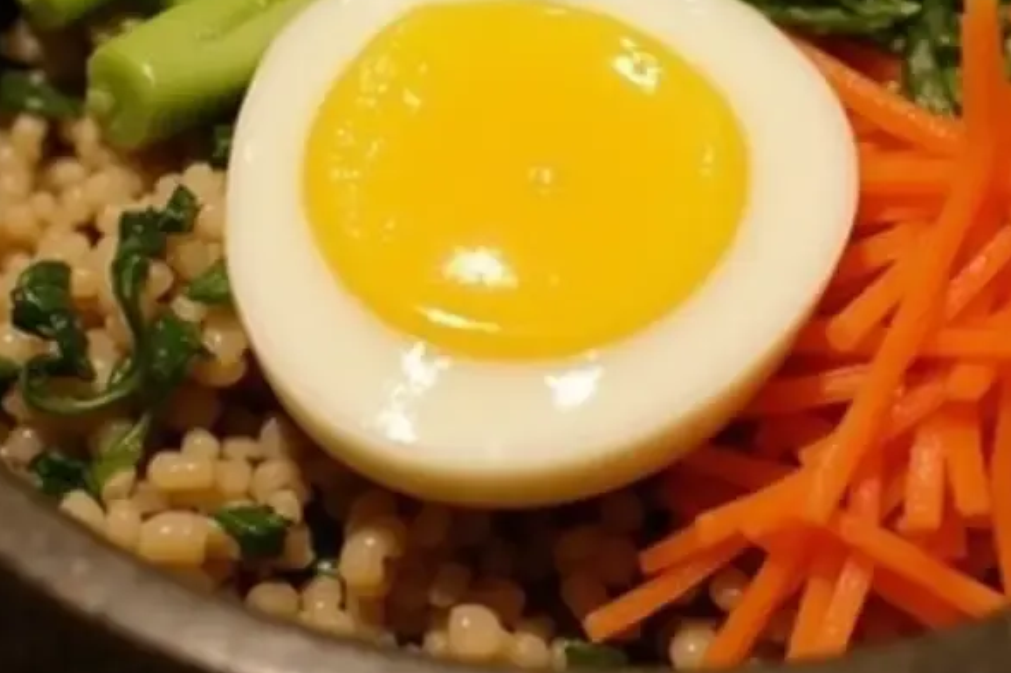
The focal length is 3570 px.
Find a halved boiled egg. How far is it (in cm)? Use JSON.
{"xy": [527, 217], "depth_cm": 31.5}
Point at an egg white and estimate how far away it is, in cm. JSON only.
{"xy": [553, 397], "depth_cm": 30.3}
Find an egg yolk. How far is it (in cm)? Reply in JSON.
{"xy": [520, 177], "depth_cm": 31.8}
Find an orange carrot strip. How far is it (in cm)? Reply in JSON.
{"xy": [900, 339], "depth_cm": 30.9}
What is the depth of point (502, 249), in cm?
31.2
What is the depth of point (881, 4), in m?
0.345
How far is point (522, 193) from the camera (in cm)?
31.7
